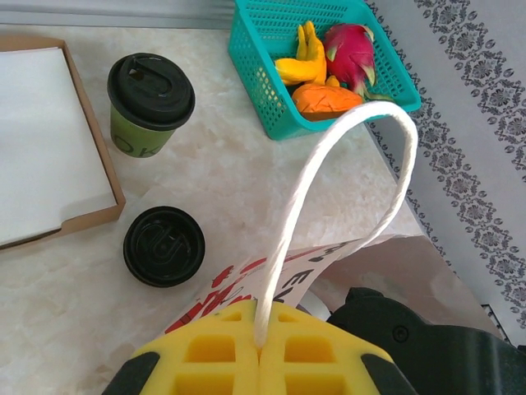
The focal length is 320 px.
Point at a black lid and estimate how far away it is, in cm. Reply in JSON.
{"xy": [165, 239], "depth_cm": 37.8}
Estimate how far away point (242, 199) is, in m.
0.474
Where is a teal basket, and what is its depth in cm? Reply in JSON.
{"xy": [252, 61], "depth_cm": 49.8}
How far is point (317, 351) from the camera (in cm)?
7.2
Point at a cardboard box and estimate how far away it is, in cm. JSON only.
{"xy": [44, 43], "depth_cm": 35.8}
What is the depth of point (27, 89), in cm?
34.7
